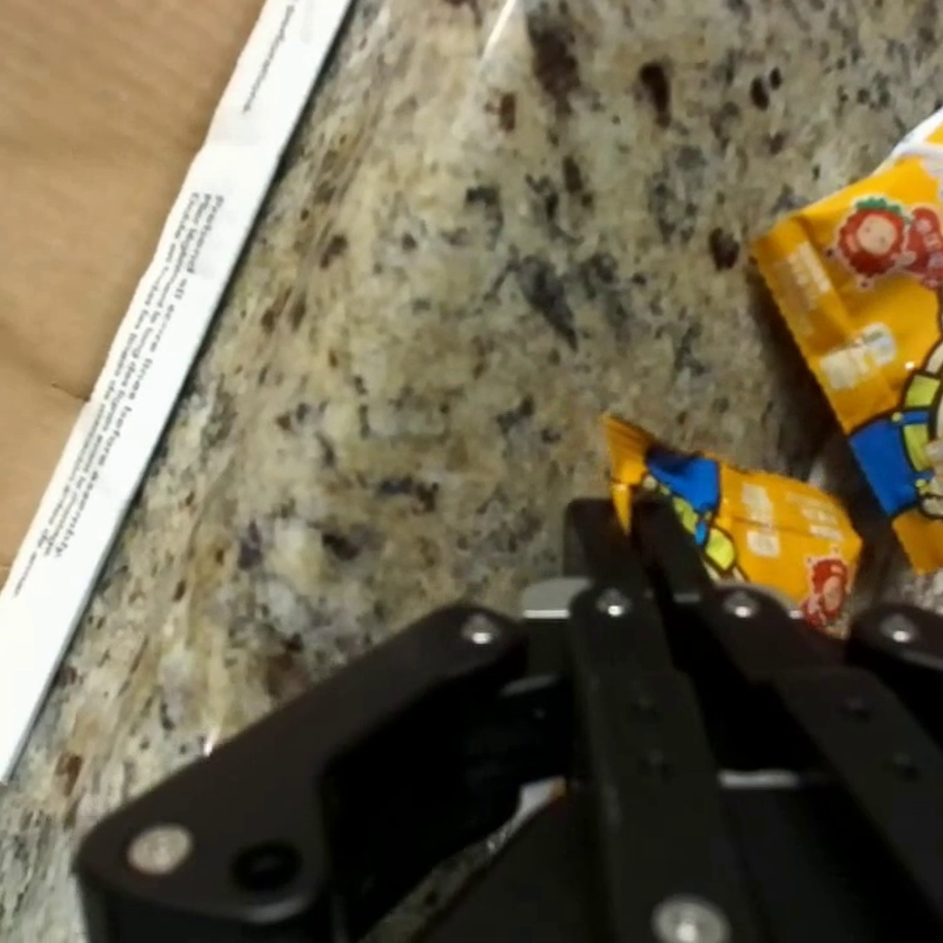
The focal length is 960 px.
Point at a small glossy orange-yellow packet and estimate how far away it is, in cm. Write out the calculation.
Location: (776, 538)
Endpoints: (610, 460), (853, 574)
Apparent span = √((853 - 610)² + (574 - 460)²) = 268 px
Real span ≈ 5.4 cm
Distance from the camera = focal length · real span / apparent span = 960 · 5.4 / 268 = 19.3 cm
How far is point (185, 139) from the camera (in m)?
0.234
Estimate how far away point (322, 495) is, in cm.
15.0
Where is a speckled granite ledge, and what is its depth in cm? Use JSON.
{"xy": [554, 148], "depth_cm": 16.0}
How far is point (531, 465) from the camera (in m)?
0.172
